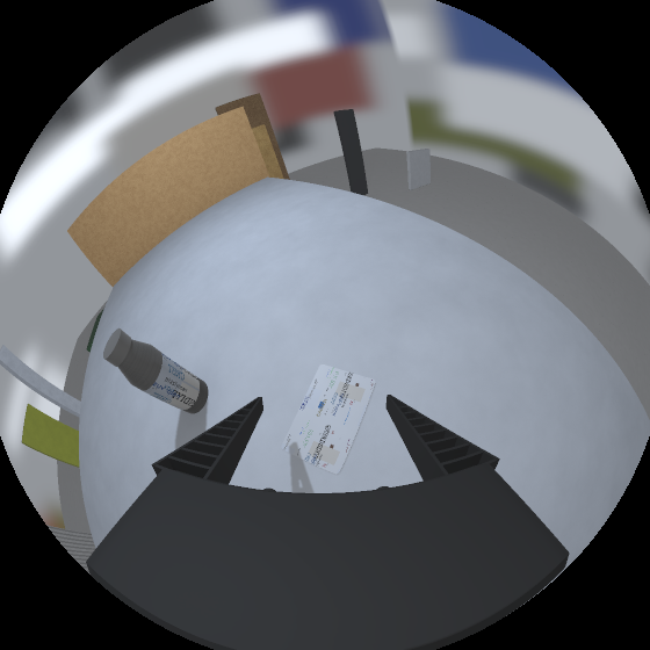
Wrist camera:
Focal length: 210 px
### How much is the distance from the bottle @ (156, 373) to the card @ (329, 418)? Reply in plain English.
Going straight from the bottle @ (156, 373) to the card @ (329, 418) covers 0.155 m.

### How much is the distance from point (518, 288) to point (296, 325)? Reply in plain English.
Going straight from point (518, 288) to point (296, 325) covers 0.282 m.

### How much is the distance from point (316, 236) to point (289, 365)? Reply in plain English.
Going straight from point (316, 236) to point (289, 365) covers 0.228 m.

### How much is the distance from point (229, 132) to point (288, 406)? Reply in plain English.
Going straight from point (229, 132) to point (288, 406) covers 0.987 m.

### Between the card @ (329, 418) and point (296, 325), how much farther out is the latter? Reply in plain English.
Point (296, 325) sits deeper in the scene than the card @ (329, 418), by 0.066 m.

### Please report the distance between the lens and the bottle @ (156, 373). Reply in plain English.
In camera coordinates, the bottle @ (156, 373) has a depth of 0.141 m.

